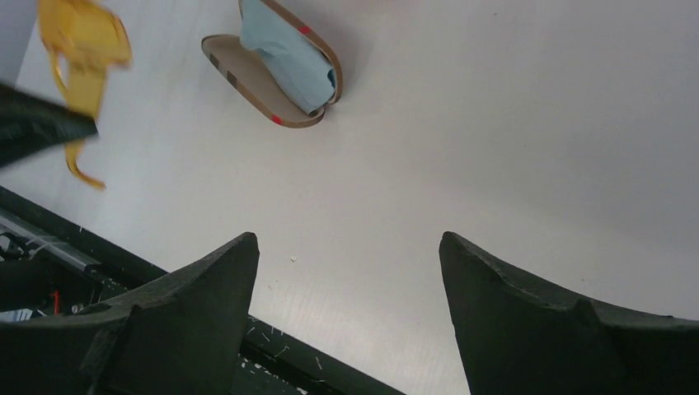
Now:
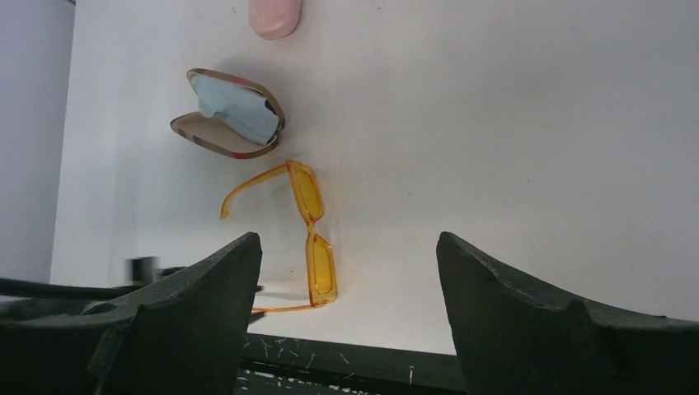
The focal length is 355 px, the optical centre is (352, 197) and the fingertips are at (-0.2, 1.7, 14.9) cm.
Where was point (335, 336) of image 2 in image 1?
[318, 340]
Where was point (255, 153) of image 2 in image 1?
[297, 124]
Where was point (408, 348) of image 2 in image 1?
[390, 383]
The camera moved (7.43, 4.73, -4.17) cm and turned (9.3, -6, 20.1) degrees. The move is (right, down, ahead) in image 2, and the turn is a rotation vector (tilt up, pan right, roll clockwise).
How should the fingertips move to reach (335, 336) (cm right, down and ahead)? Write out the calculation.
Match in image 1: (318, 340)
Lens distortion: small
With the camera's turn undone = (318, 340) rotated by (-9.3, 6, -20.1) degrees = (420, 408)
Parallax in x = 420 − 335 = 85 px
Pixels from centre = 420 − 352 = 68 px
Depth = (focal length × move right − pixels from centre × move ahead) / parallax = (355 × 7.43 − 68 × (-4.17)) / 85 = (2637.65 − (-283.56)) / 85 = 2921.21 / 85 = 34.4 cm
Right of the camera = (x − centre x) × depth / focal length = (335 − 352) × 34.4 / 355 = -1.6 cm
Down from the camera = (y − centre y) × depth / focal length = (336 − 197) × 34.4 / 355 = 13.5 cm
Offset = (right, down, depth) − fingertips = (-1.6, 13.5, 34.4) − (-0.2, 1.7, 14.9) = (-1.4, 11.8, 19.5) cm
Would the fingertips close on that exact spot? no
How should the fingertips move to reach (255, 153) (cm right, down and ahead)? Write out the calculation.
Match in image 1: (297, 124)
Lens distortion: small
With the camera's turn undone = (297, 124) rotated by (-9.3, 6, -20.1) degrees = (323, 198)
Parallax in x = 323 − 255 = 68 px
Pixels from centre = 323 − 352 = -29 px
Depth = (focal length × move right − pixels from centre × move ahead) / parallax = (355 × 7.43 − (-29) × (-4.17)) / 68 = (2637.65 − 120.93) / 68 = 2516.72 / 68 = 37.0 cm
Right of the camera = (x − centre x) × depth / focal length = (255 − 352) × 37.0 / 355 = -10.1 cm
Down from the camera = (y − centre y) × depth / focal length = (153 − 197) × 37.0 / 355 = -4.6 cm
Offset = (right, down, depth) − fingertips = (-10.1, -4.6, 37.0) − (-0.2, 1.7, 14.9) = (-9.9, -6.3, 22.1) cm
Would the fingertips close on that exact spot? no
